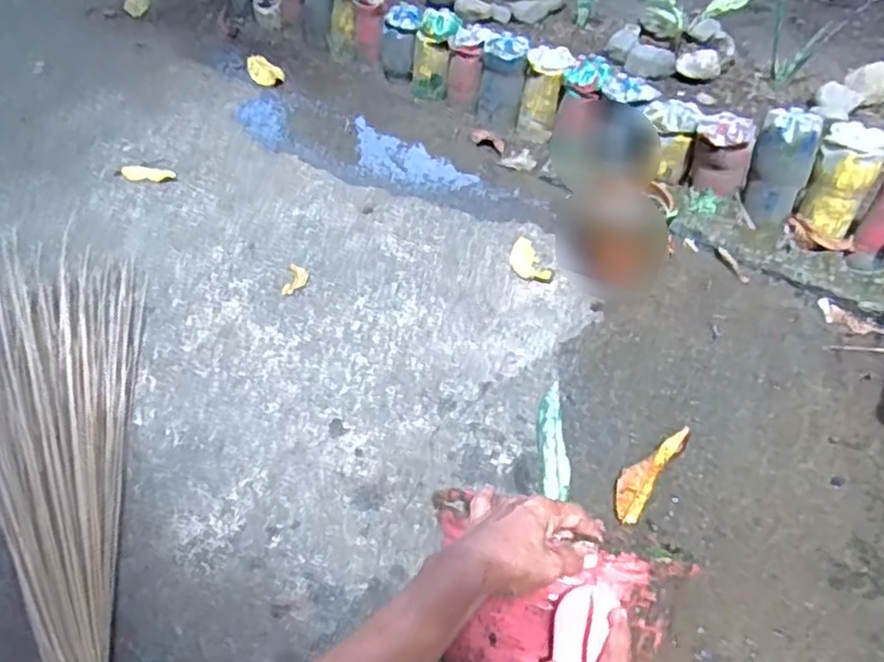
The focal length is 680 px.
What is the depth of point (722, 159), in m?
1.125
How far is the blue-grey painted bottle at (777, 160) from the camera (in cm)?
111.8
